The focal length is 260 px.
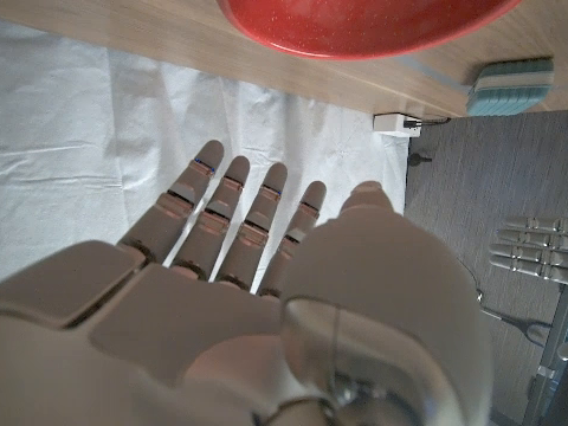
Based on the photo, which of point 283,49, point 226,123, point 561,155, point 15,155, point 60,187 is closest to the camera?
point 283,49

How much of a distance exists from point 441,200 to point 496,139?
0.439 meters

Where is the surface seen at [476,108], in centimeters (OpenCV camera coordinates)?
(29.1, -14.7, 42.7)

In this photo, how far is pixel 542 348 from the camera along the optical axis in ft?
5.094

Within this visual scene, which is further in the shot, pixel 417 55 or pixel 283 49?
pixel 417 55

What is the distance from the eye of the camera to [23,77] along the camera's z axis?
0.328 metres

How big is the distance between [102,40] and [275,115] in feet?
1.161

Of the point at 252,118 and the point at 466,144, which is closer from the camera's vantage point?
the point at 252,118

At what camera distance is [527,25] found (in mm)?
283

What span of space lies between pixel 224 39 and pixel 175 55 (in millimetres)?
109

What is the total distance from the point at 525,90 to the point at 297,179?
0.403m

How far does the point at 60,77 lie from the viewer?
13.93 inches

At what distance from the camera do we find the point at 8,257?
33.9 centimetres

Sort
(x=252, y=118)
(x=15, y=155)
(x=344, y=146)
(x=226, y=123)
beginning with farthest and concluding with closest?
1. (x=344, y=146)
2. (x=252, y=118)
3. (x=226, y=123)
4. (x=15, y=155)

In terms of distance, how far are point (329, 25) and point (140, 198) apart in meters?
0.396

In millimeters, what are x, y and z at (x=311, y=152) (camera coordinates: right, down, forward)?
(66, -140, 661)

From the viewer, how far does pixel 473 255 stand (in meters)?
1.782

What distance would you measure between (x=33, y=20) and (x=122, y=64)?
109 mm

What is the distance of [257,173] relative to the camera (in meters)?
0.611

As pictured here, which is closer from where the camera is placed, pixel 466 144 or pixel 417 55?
pixel 417 55

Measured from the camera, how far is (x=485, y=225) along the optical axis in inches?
68.53

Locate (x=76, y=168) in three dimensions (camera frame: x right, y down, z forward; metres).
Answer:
(-0.317, -0.062, 0.378)

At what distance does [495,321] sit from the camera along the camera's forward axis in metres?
1.705
